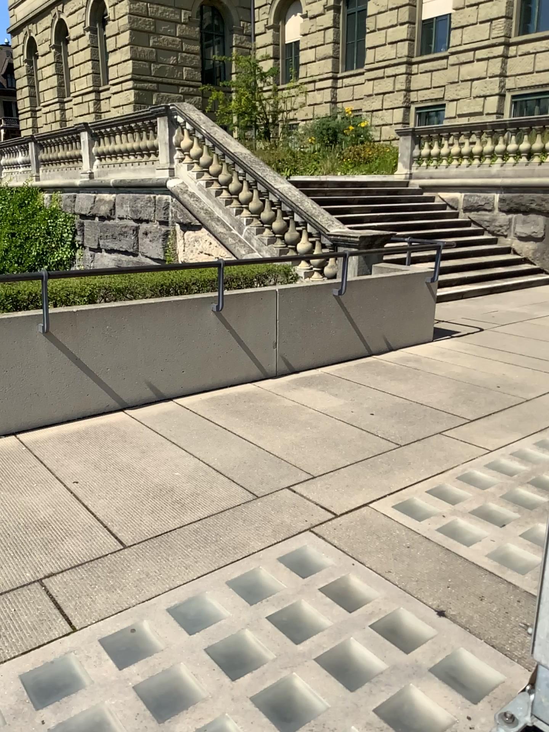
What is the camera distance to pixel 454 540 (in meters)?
2.78

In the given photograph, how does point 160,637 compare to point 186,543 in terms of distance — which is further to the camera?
point 186,543

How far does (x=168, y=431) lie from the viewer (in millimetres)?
4012

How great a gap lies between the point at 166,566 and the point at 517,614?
4.63 feet

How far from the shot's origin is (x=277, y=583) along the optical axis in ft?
8.02

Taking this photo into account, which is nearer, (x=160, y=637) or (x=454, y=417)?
(x=160, y=637)

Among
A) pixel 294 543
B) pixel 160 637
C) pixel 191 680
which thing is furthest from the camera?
pixel 294 543

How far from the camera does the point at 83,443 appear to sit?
12.5ft

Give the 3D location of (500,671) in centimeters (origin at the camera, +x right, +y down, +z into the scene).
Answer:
(73, 101, 194)

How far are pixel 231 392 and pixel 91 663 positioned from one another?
292cm

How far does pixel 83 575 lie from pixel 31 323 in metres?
1.96

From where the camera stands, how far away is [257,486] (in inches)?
130

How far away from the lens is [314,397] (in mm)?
4711

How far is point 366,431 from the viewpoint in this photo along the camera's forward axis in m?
4.05

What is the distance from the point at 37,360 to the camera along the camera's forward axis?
13.0 feet

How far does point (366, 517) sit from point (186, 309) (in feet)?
7.70

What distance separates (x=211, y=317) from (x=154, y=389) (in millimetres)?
734

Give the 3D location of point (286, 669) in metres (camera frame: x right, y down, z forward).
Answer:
(0.04, 1.04, 2.01)

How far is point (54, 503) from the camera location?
307 cm

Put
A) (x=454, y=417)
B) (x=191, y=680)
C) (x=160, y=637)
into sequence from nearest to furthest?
(x=191, y=680) → (x=160, y=637) → (x=454, y=417)

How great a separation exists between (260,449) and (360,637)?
5.68ft

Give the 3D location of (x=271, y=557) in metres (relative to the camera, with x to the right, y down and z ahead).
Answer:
(-0.01, 0.87, 2.62)

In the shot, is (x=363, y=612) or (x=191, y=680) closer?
(x=191, y=680)
